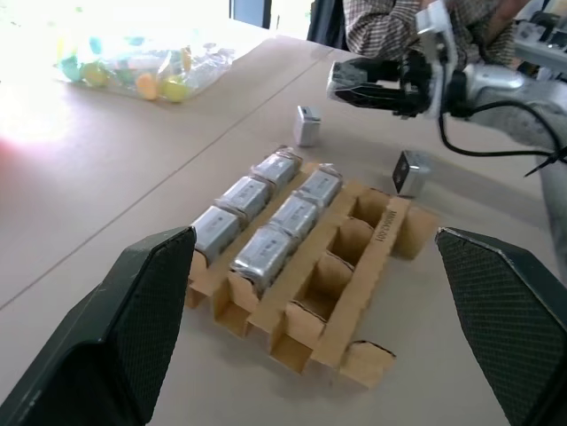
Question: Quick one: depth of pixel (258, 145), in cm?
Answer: 40.9 cm

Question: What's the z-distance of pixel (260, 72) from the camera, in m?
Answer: 0.558 m

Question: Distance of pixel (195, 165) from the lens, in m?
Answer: 0.360 m

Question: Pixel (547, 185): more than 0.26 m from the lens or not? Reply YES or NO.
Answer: YES

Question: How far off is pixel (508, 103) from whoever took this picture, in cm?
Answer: 33.4 cm

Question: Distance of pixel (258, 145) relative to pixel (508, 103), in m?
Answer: 0.259 m

